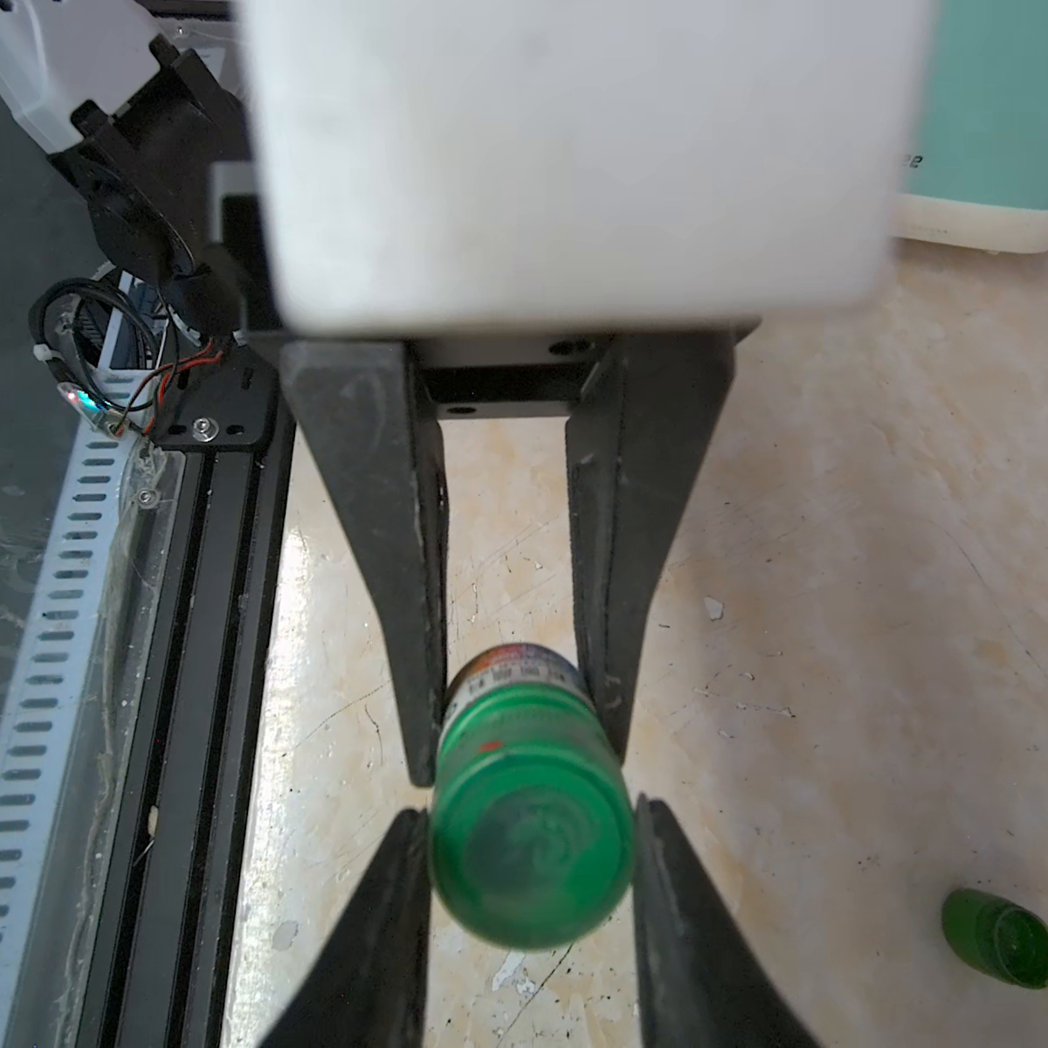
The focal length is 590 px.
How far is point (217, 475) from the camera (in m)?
0.37
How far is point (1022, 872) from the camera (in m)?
0.31
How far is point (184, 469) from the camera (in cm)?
37.1
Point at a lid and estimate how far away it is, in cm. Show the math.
Location: (532, 854)
Endpoints: (527, 743), (538, 948)
Span in the image = √((538 − 527)² + (948 − 743)²) = 205 px
Actual span ≈ 3.3 cm
Distance from the camera = focal length × actual span ÷ span in the image = 590 × 3.3 ÷ 205 = 9.5 cm
